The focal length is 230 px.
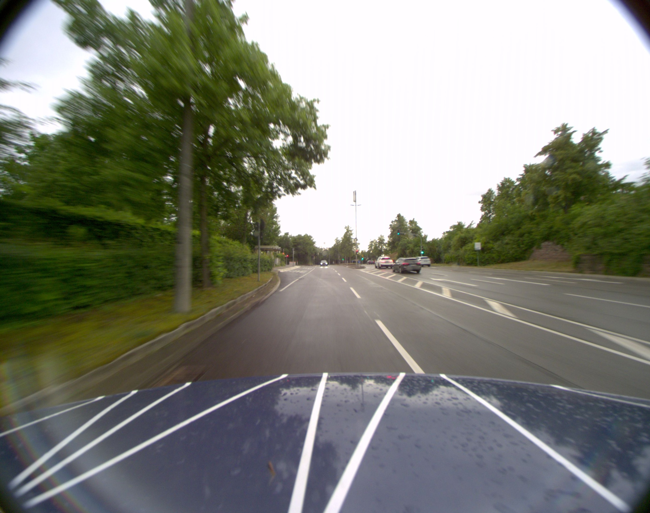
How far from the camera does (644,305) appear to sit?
714 cm

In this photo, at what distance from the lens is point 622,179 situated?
61.4 feet

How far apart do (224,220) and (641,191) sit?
26.0 metres

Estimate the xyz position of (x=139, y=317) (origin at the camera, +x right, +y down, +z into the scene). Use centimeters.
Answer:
(-379, 119, 463)

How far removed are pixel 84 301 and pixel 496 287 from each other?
582 inches

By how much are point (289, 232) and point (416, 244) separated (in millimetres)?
36865

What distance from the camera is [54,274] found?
3.63 meters

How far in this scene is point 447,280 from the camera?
49.2ft

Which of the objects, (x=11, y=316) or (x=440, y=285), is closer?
(x=11, y=316)

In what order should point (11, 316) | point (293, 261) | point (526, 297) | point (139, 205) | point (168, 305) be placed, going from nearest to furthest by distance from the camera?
point (11, 316) → point (139, 205) → point (168, 305) → point (526, 297) → point (293, 261)

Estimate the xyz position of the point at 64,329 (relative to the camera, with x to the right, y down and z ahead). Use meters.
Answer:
(-4.30, 1.15, 3.75)

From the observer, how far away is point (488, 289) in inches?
433

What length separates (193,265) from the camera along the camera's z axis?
7494mm

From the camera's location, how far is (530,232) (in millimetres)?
23422

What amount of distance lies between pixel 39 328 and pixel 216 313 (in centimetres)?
281

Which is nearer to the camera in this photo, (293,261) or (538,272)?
(538,272)

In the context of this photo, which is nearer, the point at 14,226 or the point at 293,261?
the point at 14,226

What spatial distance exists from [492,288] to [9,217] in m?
17.3

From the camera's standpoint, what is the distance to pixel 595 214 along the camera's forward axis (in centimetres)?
1447

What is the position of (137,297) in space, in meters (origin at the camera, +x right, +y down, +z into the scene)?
(-4.38, 0.89, 5.31)

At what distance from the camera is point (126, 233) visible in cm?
923

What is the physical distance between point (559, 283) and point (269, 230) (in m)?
26.5

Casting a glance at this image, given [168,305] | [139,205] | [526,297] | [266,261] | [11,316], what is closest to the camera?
[11,316]
